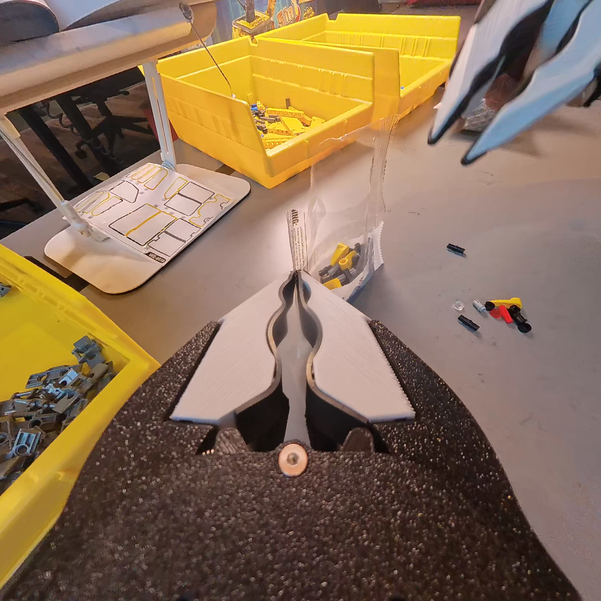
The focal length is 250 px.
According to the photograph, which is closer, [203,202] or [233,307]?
[233,307]

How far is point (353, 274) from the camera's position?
0.671 ft

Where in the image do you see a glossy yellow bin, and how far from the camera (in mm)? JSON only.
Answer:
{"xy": [211, 107], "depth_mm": 310}

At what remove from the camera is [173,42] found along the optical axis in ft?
0.76

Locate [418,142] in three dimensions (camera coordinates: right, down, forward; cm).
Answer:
(18.4, -24.6, 39.3)

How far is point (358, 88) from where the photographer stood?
0.37 meters

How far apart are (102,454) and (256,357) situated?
0.04 m

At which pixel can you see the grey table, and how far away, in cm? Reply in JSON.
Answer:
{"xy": [532, 432], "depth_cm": 16.1}

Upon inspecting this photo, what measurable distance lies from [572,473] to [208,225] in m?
0.36

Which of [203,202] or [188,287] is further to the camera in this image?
[203,202]

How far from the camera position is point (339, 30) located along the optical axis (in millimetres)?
527

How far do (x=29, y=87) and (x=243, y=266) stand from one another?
0.19 meters

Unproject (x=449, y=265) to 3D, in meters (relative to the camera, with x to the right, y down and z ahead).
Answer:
(0.145, -0.034, 0.246)

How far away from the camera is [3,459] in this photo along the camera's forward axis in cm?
14.7

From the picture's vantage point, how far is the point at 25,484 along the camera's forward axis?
0.393 feet

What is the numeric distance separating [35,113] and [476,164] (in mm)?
2003

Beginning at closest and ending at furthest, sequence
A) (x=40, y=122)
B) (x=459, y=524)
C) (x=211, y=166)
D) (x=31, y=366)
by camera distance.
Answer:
(x=459, y=524) → (x=31, y=366) → (x=211, y=166) → (x=40, y=122)

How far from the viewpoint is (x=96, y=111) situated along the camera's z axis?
217.2 centimetres

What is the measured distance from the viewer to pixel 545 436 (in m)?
0.16

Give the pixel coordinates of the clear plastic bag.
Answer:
[345, 227]
